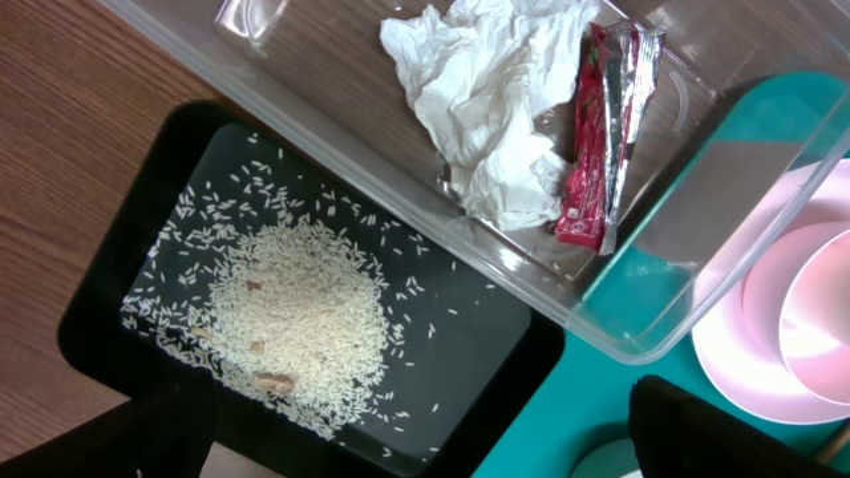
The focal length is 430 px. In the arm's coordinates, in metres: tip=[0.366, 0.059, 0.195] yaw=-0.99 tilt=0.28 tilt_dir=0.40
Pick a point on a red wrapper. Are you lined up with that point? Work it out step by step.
Red wrapper: pixel (618, 77)
Going straight down, the gripper lands at: (410, 238)
Offset right in the image ≈ 0.110 m
Offset up in the image ≈ 0.096 m
Image right, in the arm's axes = (cos(yaw), sin(yaw)) = (cos(-0.99), sin(-0.99)) = (0.549, -0.836)
Image up, in the arm's axes = (-sin(yaw), cos(yaw)) = (0.836, 0.549)
Move = offset right × image right + offset up × image up = 0.110 × (0.549, -0.836) + 0.096 × (0.836, 0.549) = (0.141, -0.039) m
Target = tip + move = (0.366, 0.059) + (0.141, -0.039) = (0.507, 0.020) m
Length of the move = √(0.141² + (-0.039)²) = 0.146 m
Lined up (within 0.02 m)? 0.146 ≥ 0.02, so no
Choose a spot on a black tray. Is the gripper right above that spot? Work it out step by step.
Black tray: pixel (506, 347)
Going straight down, the gripper lands at: (410, 238)
Offset right in the image ≈ 0.070 m
Offset up in the image ≈ -0.079 m
Image right, in the arm's axes = (cos(yaw), sin(yaw)) = (cos(-0.99), sin(-0.99)) = (0.549, -0.836)
Image up, in the arm's axes = (-sin(yaw), cos(yaw)) = (0.836, 0.549)
Move = offset right × image right + offset up × image up = 0.070 × (0.549, -0.836) + (-0.079) × (0.836, 0.549) = (-0.028, -0.102) m
Target = tip + move = (0.366, 0.059) + (-0.028, -0.102) = (0.338, -0.043) m
Length of the move = √((-0.028)² + (-0.102)²) = 0.106 m
Lined up (within 0.02 m)? 0.106 ≥ 0.02, so no
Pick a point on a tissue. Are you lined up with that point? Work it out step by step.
Tissue: pixel (485, 59)
Going straight down, the gripper lands at: (410, 238)
Offset right in the image ≈ 0.042 m
Offset up in the image ≈ 0.110 m
Image right, in the arm's axes = (cos(yaw), sin(yaw)) = (cos(-0.99), sin(-0.99)) = (0.549, -0.836)
Image up, in the arm's axes = (-sin(yaw), cos(yaw)) = (0.836, 0.549)
Move = offset right × image right + offset up × image up = 0.042 × (0.549, -0.836) + 0.110 × (0.836, 0.549) = (0.115, 0.025) m
Target = tip + move = (0.366, 0.059) + (0.115, 0.025) = (0.481, 0.084) m
Length of the move = √(0.115² + 0.025²) = 0.118 m
Lined up (within 0.02 m)? 0.118 ≥ 0.02, so no
